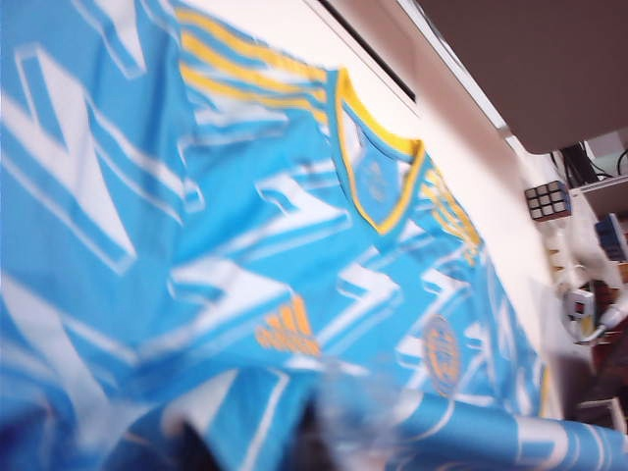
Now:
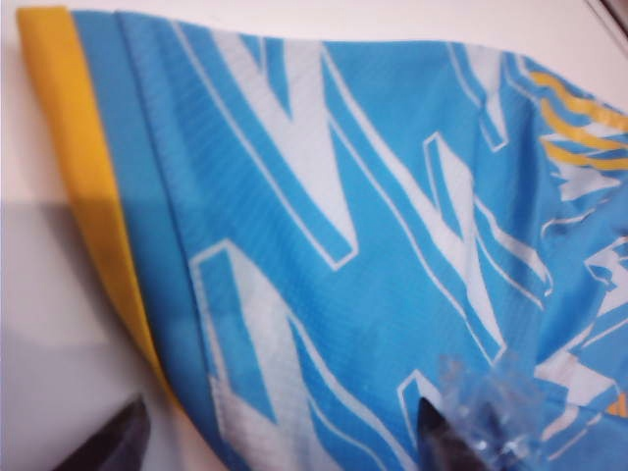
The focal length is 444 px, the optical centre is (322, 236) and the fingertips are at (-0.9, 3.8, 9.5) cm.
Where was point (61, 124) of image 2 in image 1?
out of view
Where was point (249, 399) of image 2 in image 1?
out of view
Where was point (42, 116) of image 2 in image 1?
out of view
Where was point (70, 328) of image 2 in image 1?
out of view
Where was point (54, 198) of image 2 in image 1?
out of view
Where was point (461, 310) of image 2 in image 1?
[65, 217]
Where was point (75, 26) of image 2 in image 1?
out of view
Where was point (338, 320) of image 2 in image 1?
out of view
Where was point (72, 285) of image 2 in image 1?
out of view
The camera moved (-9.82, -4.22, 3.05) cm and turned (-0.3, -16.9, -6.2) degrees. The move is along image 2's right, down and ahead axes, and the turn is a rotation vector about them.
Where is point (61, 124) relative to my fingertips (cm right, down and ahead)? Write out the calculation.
Match in image 1: out of view, so can't triangulate
Estimated depth ~ 10.4 cm
Right of the camera = (x - centre x) * depth / focal length = (61 - 322) * 10.4 / 444 = -6.1 cm
Down from the camera = (y - centre y) * depth / focal length = (124 - 236) * 10.4 / 444 = -2.6 cm
From the fingertips = (right, down, depth) - fingertips = (-6.1, -2.6, 10.4) - (-0.9, 3.8, 9.5) = (-5.2, -6.4, 0.9) cm
Between the fingers? no
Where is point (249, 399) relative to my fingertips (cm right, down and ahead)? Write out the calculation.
Match in image 1: out of view, so can't triangulate
Estimated depth ~ 12.0 cm
Right of the camera = (x - centre x) * depth / focal length = (249 - 322) * 12.0 / 444 = -2.0 cm
Down from the camera = (y - centre y) * depth / focal length = (399 - 236) * 12.0 / 444 = 4.4 cm
From the fingertips = (right, down, depth) - fingertips = (-2.0, 4.4, 12.0) - (-0.9, 3.8, 9.5) = (-1.1, 0.6, 2.5) cm
Between the fingers? no
